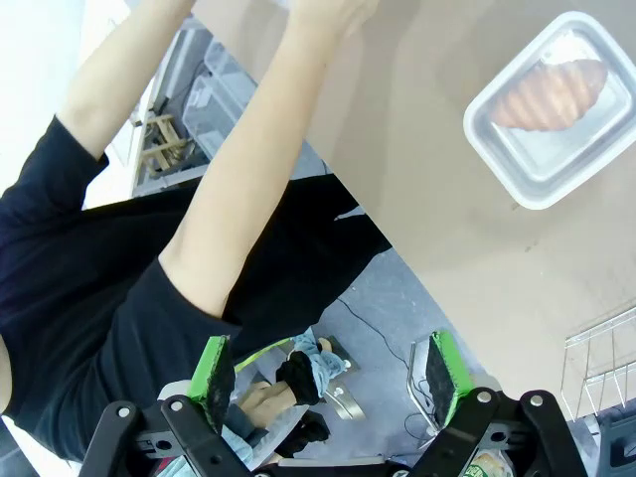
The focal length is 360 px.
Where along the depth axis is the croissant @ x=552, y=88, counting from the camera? around 10.9 in
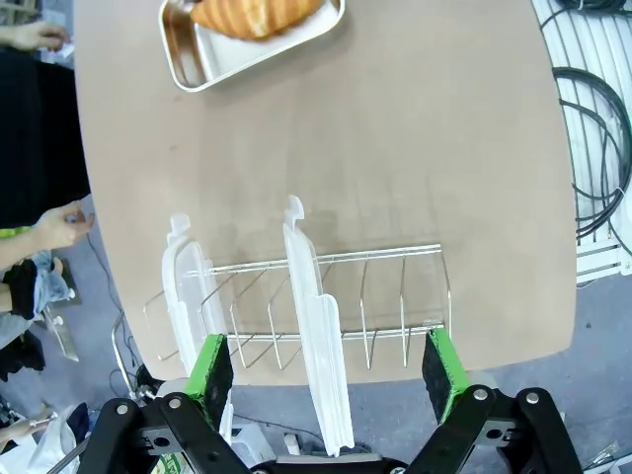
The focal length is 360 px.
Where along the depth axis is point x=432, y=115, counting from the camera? around 12.5 in
